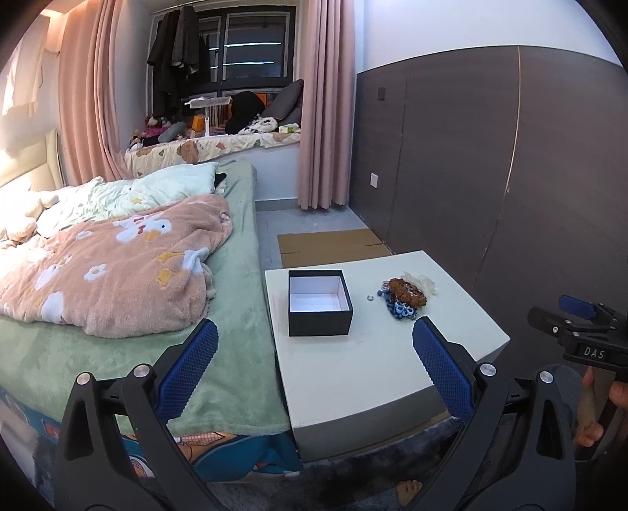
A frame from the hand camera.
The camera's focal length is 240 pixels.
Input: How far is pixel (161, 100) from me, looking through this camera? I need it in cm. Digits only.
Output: 156.2
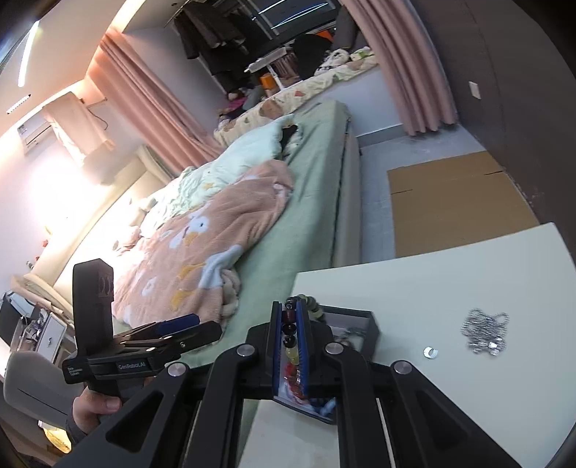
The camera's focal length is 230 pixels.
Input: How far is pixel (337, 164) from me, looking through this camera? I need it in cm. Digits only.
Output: 80.3
